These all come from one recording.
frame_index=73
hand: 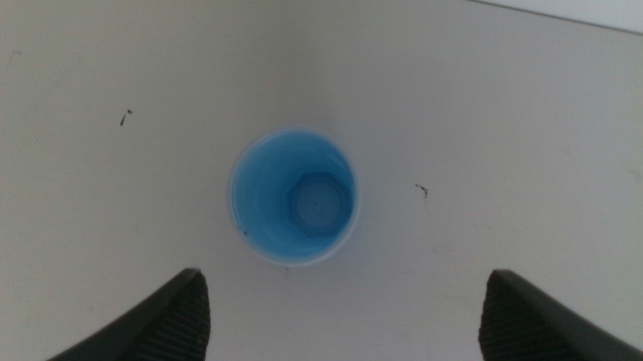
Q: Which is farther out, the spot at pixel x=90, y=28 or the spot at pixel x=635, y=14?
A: the spot at pixel x=90, y=28
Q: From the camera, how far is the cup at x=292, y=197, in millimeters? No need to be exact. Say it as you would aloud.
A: three hundred eleven millimetres
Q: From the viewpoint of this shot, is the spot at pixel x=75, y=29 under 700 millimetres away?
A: yes
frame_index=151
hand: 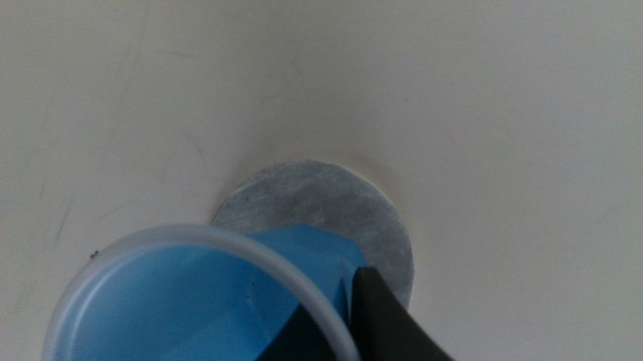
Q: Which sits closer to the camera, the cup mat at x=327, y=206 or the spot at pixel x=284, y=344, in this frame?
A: the spot at pixel x=284, y=344
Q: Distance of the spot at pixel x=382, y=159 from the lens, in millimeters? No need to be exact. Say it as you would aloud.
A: one hundred seventy-eight millimetres
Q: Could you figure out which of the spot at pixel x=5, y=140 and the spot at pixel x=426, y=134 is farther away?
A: the spot at pixel x=5, y=140
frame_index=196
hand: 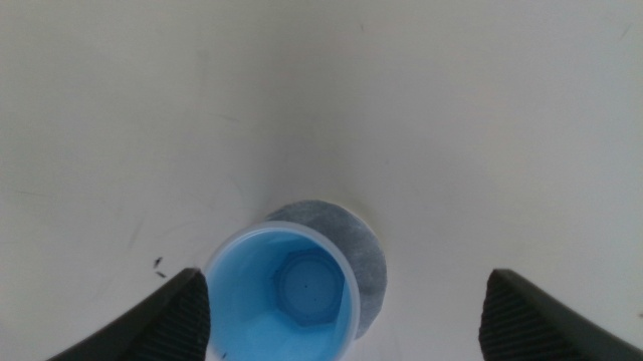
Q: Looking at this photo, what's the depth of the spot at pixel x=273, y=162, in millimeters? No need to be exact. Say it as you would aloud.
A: two hundred eighty-one millimetres
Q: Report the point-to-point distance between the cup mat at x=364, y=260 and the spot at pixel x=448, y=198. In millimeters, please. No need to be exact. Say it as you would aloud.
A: sixty-two millimetres
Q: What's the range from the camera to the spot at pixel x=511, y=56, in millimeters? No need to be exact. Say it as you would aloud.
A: two hundred sixty-four millimetres
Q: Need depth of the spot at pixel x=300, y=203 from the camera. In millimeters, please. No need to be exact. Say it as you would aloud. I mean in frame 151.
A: one hundred eighty-nine millimetres
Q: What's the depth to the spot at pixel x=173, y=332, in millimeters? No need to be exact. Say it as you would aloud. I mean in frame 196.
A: ninety-five millimetres
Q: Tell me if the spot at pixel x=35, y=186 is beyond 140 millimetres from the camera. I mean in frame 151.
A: yes
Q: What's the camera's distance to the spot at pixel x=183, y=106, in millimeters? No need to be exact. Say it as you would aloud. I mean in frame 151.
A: one hundred ninety-three millimetres
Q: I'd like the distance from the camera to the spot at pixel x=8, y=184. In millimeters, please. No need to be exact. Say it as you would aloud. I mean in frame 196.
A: three hundred fifteen millimetres
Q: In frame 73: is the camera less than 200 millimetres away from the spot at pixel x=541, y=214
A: no
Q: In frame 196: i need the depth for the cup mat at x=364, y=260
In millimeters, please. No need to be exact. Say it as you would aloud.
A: two hundred sixty millimetres
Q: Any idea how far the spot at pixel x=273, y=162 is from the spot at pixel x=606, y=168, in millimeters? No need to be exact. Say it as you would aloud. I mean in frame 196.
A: one hundred eighty-eight millimetres
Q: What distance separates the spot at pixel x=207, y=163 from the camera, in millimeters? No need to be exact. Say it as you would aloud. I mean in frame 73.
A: three hundred fifteen millimetres
